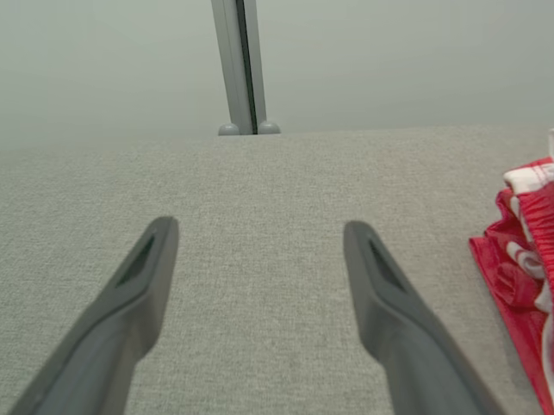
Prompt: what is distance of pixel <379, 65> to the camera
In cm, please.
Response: 66.3 cm

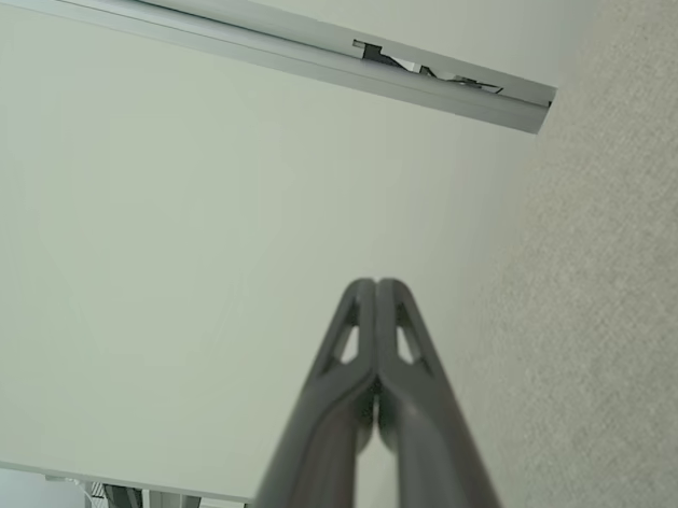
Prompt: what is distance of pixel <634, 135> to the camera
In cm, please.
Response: 24.3 cm

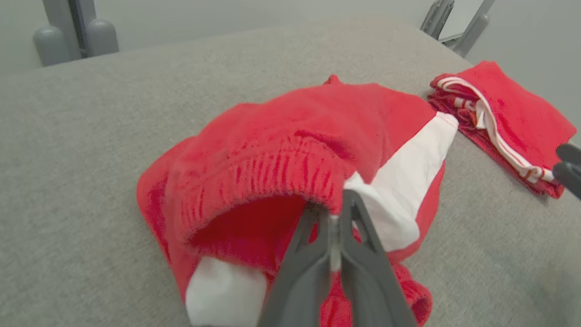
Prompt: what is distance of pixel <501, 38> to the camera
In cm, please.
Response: 86.8 cm

